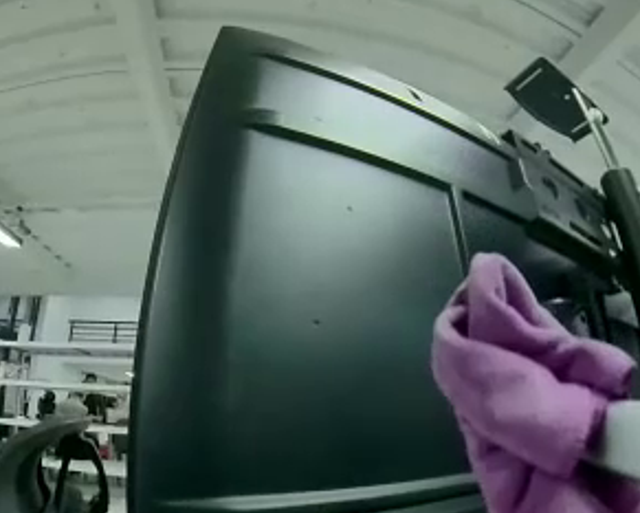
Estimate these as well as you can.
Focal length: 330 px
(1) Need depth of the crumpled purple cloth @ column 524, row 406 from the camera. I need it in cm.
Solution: It's about 10.5 cm away.
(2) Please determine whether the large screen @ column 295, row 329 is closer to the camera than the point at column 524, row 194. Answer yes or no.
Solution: yes
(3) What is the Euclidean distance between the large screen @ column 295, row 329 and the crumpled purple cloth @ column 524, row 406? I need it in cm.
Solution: That's roughly 17.3 cm.
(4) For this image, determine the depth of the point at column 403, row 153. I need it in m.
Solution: It's roughly 0.402 m from the lens.
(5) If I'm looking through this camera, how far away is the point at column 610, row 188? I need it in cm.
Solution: Somewhere near 40.1 cm.
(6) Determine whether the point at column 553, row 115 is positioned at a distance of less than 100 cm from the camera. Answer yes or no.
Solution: yes
